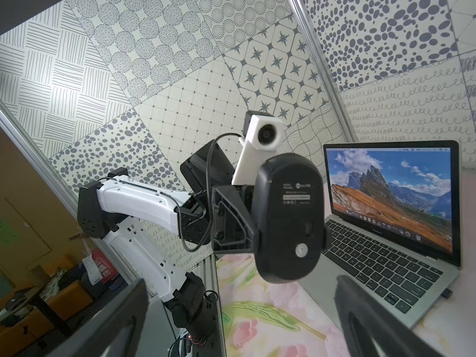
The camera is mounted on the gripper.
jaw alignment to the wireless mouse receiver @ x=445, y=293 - 32.8 cm to the right, 21.5 cm down
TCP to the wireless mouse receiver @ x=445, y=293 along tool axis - 14.7 cm
